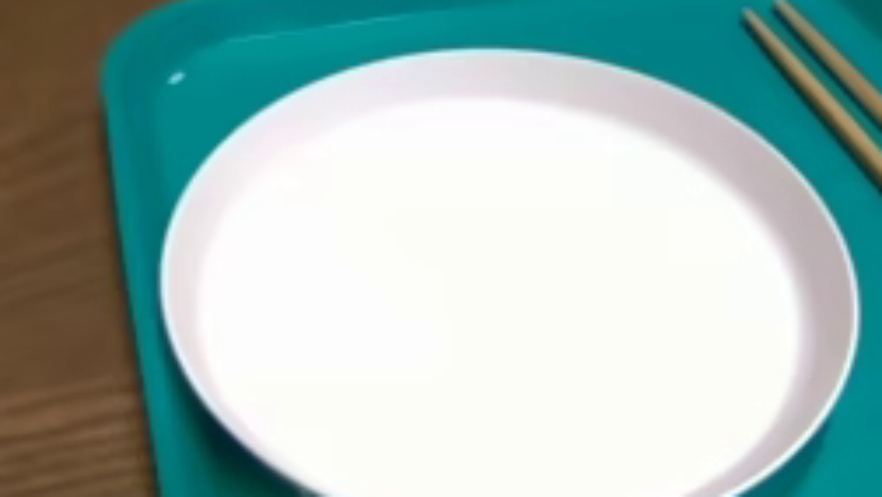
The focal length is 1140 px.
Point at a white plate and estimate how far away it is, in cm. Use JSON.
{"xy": [509, 285], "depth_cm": 32.2}
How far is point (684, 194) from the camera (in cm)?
34.9
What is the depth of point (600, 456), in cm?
27.7
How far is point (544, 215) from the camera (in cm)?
34.4
